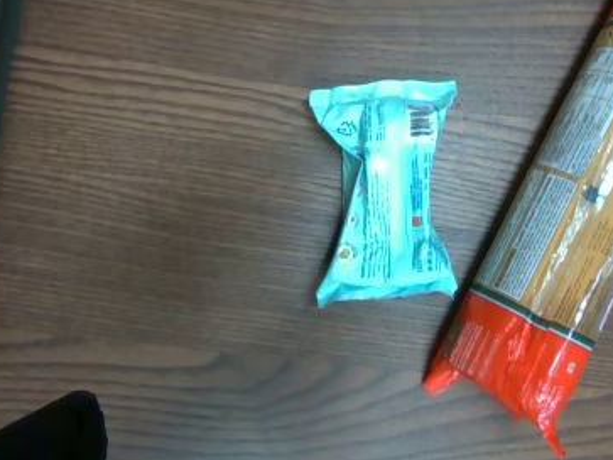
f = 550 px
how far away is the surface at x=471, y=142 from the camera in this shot Approximately 33.0 centimetres.
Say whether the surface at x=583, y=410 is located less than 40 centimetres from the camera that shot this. Yes.
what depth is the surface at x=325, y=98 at It's roughly 31.4 centimetres from the lens.
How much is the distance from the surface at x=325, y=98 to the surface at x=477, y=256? 13.3 centimetres or so.
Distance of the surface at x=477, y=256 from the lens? It's 33.2 centimetres away.
